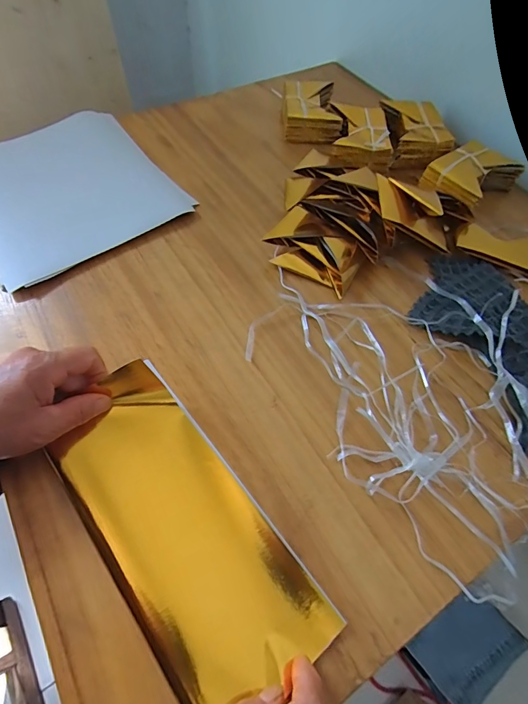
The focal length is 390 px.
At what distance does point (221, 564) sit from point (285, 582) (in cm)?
4.5

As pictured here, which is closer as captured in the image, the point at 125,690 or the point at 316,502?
the point at 125,690

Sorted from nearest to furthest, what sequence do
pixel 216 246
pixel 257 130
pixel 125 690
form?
pixel 125 690 → pixel 216 246 → pixel 257 130

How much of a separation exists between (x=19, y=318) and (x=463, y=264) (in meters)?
0.464

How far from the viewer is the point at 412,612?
0.274 metres

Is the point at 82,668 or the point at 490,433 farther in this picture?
the point at 490,433

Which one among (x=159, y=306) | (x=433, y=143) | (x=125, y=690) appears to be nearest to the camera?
(x=125, y=690)

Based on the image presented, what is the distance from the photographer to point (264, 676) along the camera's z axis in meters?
0.247

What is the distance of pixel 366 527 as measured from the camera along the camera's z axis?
0.983ft

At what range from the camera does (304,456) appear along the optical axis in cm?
32.3

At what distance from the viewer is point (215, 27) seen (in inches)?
37.70

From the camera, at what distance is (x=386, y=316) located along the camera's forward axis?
39.3 cm

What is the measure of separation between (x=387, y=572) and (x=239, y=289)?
0.904 feet

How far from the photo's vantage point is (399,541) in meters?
0.295

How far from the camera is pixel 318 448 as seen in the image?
326 millimetres

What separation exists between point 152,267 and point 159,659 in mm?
326

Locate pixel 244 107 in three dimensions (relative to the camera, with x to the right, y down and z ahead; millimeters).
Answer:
(-31, -374, 570)

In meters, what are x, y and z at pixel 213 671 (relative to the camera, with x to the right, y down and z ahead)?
(-0.031, 0.193, 0.248)

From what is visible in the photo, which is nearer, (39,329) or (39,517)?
(39,517)

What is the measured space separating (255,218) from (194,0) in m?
0.862

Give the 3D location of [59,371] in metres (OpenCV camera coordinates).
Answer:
(-0.149, 0.013, 0.279)

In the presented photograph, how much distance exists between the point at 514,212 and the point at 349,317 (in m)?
0.295

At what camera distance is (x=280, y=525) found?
0.972 ft
